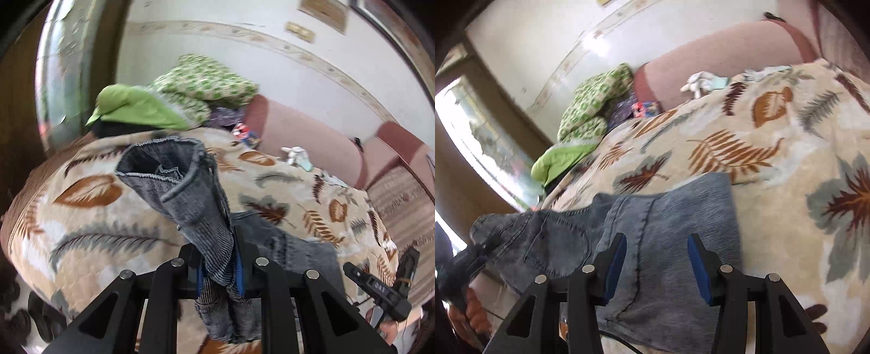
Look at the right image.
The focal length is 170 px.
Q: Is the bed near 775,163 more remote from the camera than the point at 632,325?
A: yep
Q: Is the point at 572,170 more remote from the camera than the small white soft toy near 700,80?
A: yep
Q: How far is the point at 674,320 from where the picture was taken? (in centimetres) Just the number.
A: 11.2
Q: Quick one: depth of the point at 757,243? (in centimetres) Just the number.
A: 13.4
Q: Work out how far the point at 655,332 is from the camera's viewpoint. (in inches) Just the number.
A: 4.3
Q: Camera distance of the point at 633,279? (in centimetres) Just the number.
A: 16.4
